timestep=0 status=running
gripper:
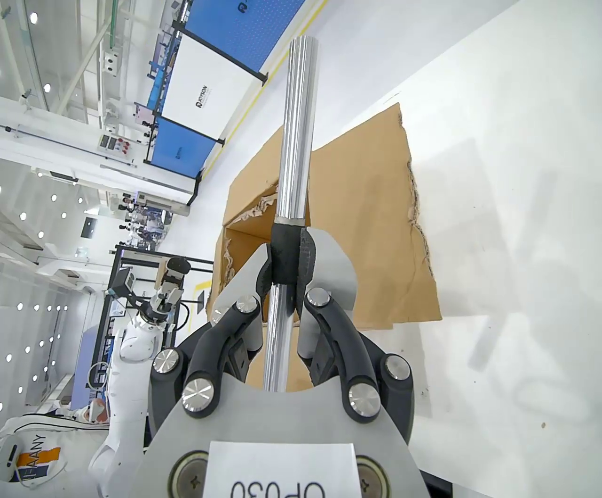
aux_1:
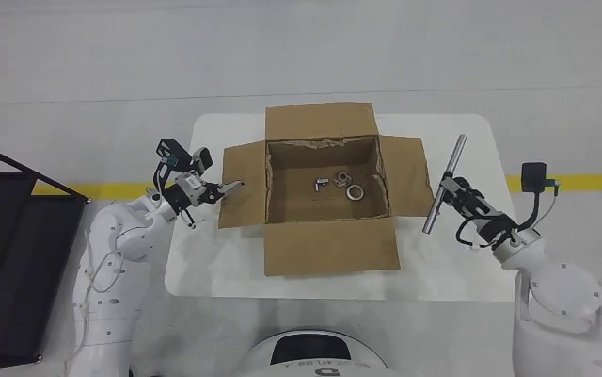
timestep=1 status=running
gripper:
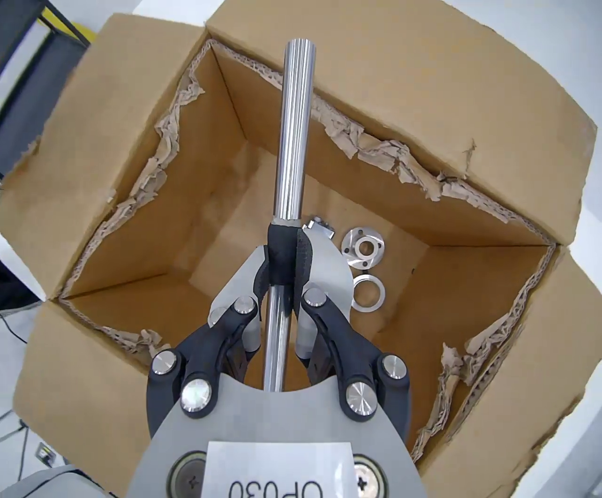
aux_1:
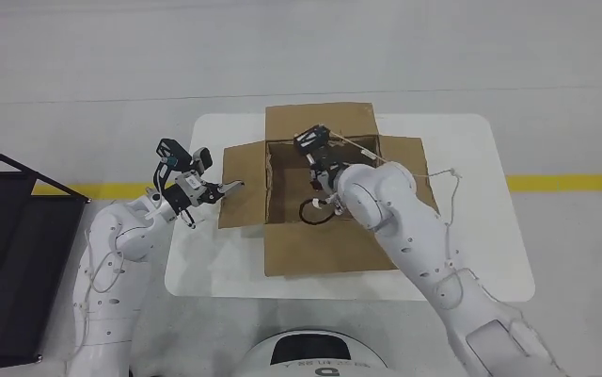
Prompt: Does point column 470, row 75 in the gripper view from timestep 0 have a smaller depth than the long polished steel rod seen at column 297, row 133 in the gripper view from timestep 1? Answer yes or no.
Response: no

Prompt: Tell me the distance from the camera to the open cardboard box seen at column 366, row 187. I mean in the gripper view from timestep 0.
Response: approximately 23.4 cm

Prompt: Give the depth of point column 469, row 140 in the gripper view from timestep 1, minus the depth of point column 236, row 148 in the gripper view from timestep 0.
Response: -310.7 cm

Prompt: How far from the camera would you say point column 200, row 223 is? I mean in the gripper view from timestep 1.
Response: approximately 30.9 cm

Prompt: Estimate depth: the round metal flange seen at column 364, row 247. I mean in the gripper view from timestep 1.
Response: approximately 30.3 cm

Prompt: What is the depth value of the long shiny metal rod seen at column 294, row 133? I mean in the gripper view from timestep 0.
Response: approximately 10.7 cm

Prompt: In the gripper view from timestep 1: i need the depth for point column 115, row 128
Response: approximately 16.6 cm

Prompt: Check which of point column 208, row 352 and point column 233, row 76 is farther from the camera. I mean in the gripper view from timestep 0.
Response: point column 233, row 76

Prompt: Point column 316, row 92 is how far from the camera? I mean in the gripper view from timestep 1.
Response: approximately 15.9 cm

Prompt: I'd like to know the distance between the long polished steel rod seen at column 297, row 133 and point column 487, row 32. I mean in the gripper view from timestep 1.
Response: approximately 19.7 cm

